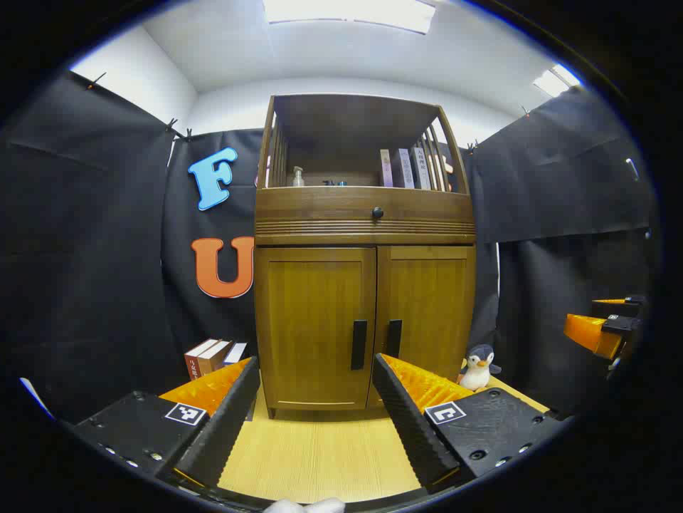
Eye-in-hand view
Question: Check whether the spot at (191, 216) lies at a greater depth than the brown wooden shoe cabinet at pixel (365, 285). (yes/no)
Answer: Yes.

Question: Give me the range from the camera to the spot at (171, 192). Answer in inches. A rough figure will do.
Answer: 33 in.

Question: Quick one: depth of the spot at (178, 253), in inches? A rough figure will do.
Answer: 33 in.

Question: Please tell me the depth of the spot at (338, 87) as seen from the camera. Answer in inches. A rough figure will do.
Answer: 43 in.

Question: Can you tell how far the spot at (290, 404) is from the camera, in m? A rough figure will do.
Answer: 0.47 m.

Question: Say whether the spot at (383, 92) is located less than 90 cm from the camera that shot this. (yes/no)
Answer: No.

